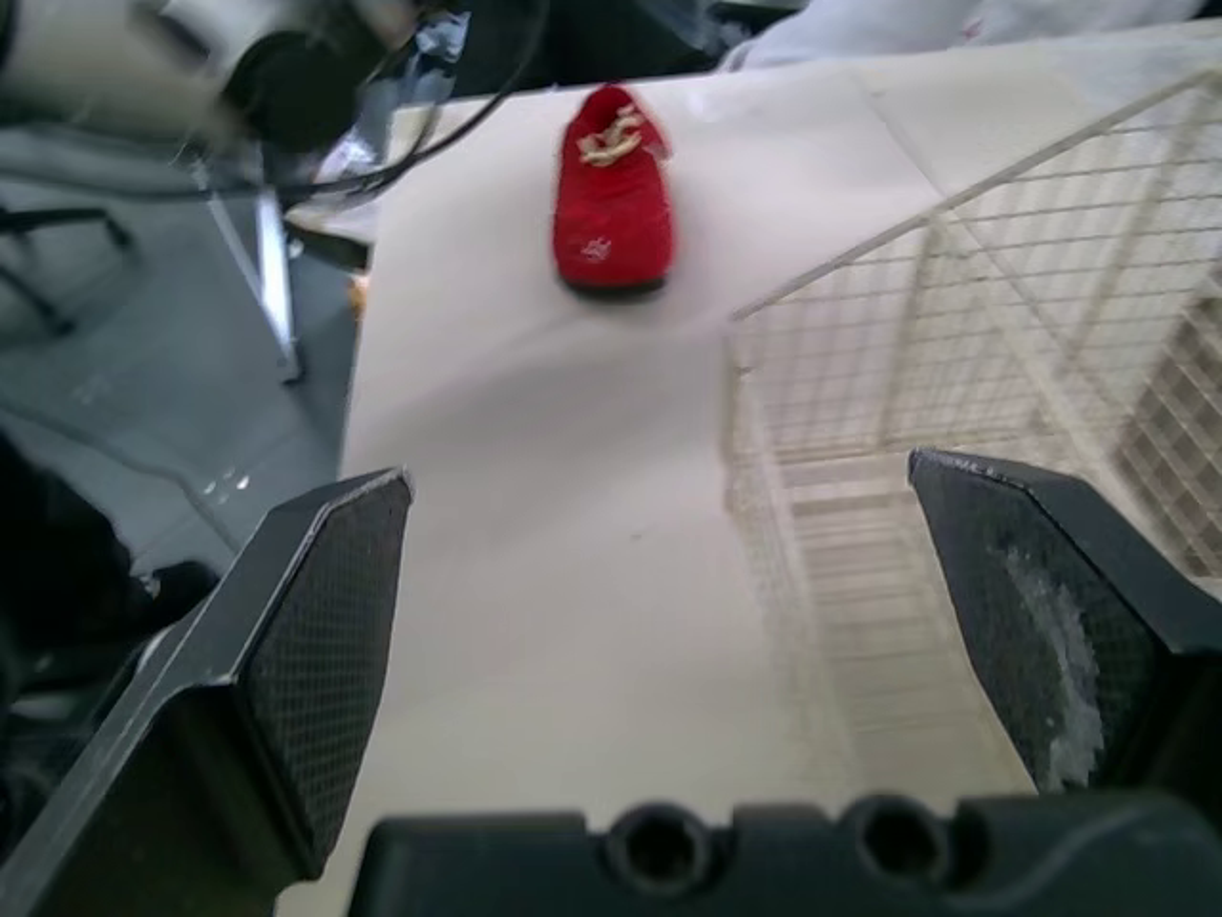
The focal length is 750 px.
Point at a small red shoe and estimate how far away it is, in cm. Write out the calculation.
Location: (613, 234)
Edges: (558, 188), (665, 188)
Apparent size = 665 − 558 = 107 px
True size ≈ 6.5 cm
Depth = focal length × true size / apparent size = 750 × 6.5 / 107 = 45.6 cm
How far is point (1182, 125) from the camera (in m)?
0.228
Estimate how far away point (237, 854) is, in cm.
6.4
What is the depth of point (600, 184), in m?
0.450
